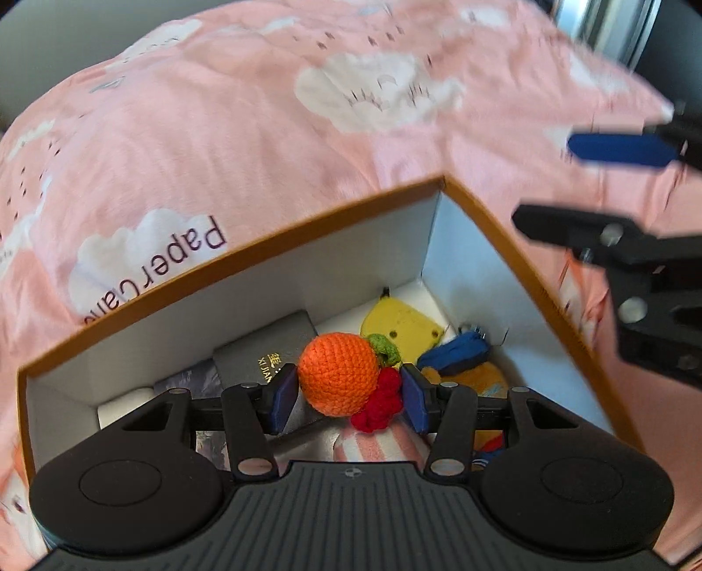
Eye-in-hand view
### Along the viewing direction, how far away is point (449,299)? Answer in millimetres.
Around 236 mm

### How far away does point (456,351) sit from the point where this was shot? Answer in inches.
Around 7.2 in

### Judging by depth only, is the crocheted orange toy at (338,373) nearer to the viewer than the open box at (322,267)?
Yes

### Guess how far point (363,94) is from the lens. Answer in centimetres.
Around 34.3 cm

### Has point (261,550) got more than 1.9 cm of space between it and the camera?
Yes

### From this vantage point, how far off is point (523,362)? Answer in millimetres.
Around 174 mm

